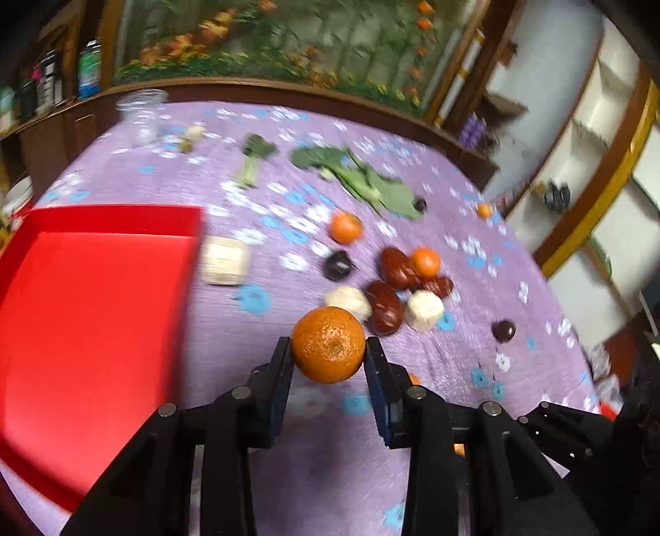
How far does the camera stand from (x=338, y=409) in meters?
0.149

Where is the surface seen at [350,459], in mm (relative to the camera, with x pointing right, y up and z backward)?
(13, -114, -129)

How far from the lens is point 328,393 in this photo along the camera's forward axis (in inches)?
6.10

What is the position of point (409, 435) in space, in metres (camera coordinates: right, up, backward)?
(0.026, -0.051, -0.068)

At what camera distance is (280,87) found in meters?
0.906

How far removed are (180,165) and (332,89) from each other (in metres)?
1.114

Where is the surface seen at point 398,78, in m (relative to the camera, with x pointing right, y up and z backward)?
(0.379, 1.098, -1.035)

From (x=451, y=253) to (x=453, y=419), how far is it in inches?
11.23

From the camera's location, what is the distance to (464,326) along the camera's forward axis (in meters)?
0.231

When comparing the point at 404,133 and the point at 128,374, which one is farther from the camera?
the point at 404,133

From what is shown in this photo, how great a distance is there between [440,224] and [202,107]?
548 millimetres

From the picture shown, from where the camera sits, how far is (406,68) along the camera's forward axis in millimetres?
993

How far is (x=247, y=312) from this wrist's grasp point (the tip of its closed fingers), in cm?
7.5

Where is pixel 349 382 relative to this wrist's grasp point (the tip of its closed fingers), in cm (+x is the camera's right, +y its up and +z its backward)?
(1.4, -3.8, -3.4)

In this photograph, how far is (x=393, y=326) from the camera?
18.1cm

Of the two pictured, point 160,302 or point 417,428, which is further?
point 160,302

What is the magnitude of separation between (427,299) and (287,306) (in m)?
0.116

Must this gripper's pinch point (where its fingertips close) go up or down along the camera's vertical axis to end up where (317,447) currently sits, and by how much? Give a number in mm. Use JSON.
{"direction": "down", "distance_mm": 69}

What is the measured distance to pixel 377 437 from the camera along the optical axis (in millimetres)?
142

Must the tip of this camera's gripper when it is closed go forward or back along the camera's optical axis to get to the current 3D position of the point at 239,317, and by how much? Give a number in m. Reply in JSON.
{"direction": "forward", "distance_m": 0.041}

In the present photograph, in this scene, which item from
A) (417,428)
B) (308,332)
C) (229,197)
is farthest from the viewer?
(229,197)

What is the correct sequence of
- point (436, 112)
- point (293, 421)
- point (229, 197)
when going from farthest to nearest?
point (436, 112), point (229, 197), point (293, 421)

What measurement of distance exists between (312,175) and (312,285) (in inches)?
7.36

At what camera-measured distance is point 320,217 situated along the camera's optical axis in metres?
0.269

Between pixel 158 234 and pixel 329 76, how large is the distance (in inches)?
49.28

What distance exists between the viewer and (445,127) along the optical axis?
4.351 ft

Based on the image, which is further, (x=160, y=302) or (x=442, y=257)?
(x=442, y=257)
